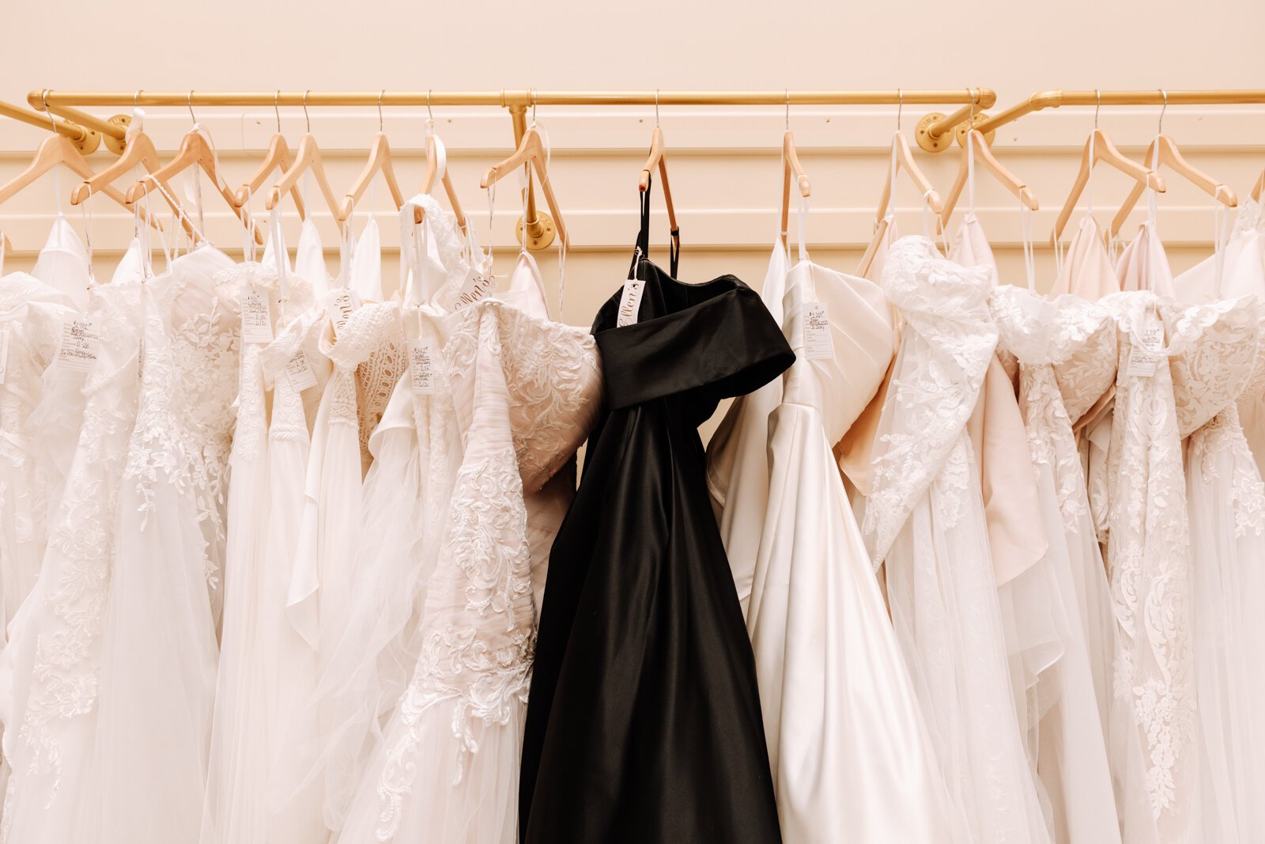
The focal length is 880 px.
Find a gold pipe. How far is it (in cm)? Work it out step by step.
Location: (512, 96)
Edges: (35, 104), (991, 96)
Size in pixels = sqrt((991 - 35)**2 + (104 - 96)**2) = 956 px
True size ~ 173.0 cm
Depth = focal length * true size / size in pixels = 880 * 173.0 / 956 = 159.2 cm
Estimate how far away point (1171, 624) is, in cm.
131.8
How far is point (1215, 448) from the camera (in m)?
1.441
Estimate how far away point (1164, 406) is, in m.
1.370
